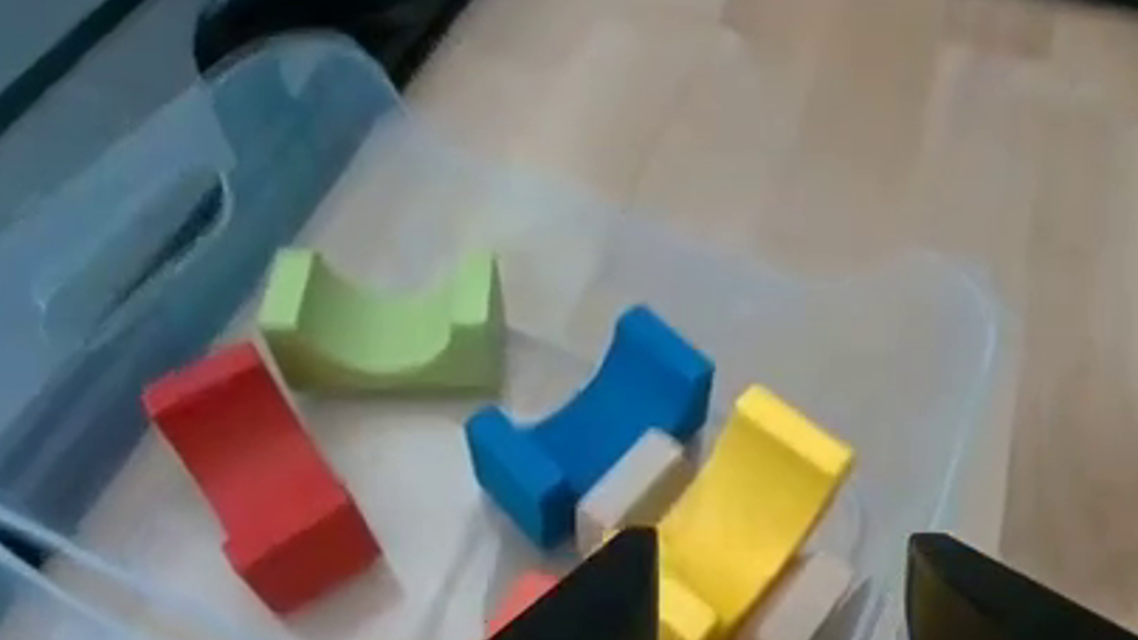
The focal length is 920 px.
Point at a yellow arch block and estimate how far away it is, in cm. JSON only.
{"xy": [745, 511], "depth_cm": 21.4}
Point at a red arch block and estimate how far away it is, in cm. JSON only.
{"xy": [263, 472], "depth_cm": 22.9}
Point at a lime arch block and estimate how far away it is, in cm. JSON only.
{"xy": [381, 322], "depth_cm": 26.0}
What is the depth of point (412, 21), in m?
0.35
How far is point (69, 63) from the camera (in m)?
1.63
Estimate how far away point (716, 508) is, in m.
0.21
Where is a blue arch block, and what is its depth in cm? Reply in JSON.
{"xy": [584, 421], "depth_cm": 23.7}
